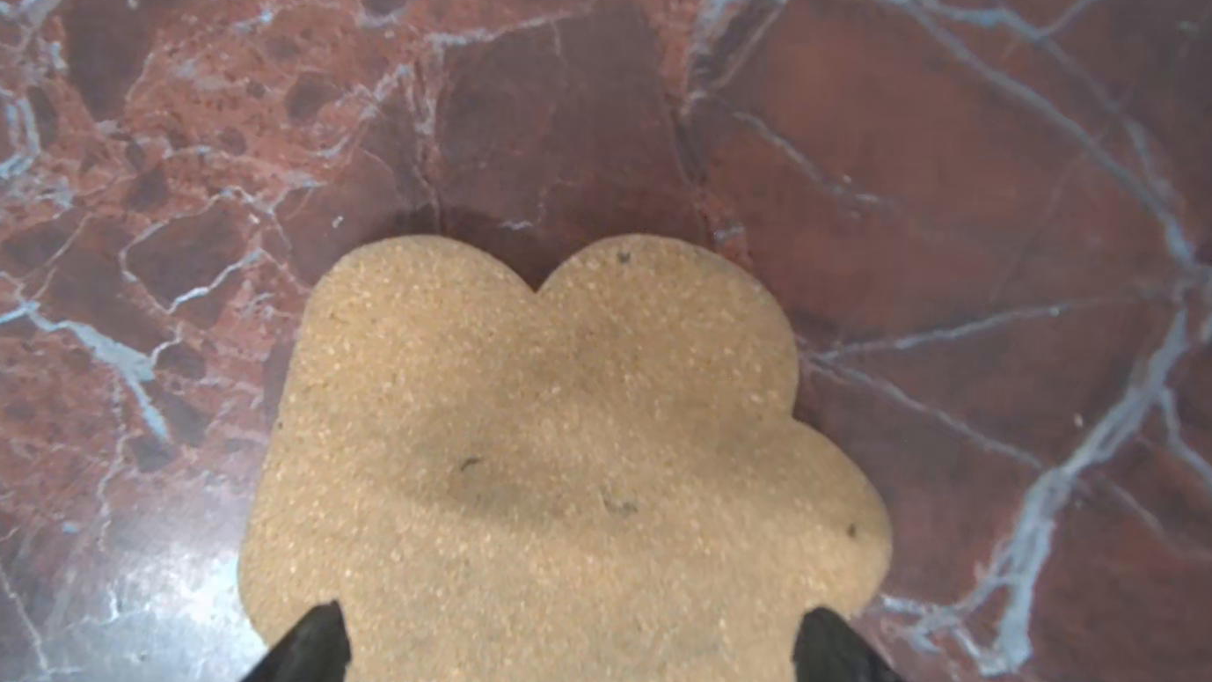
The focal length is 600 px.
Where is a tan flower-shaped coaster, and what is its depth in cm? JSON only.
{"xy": [562, 473], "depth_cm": 11.6}
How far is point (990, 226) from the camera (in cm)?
11.2
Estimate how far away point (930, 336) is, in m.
0.115
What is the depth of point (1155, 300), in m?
0.112
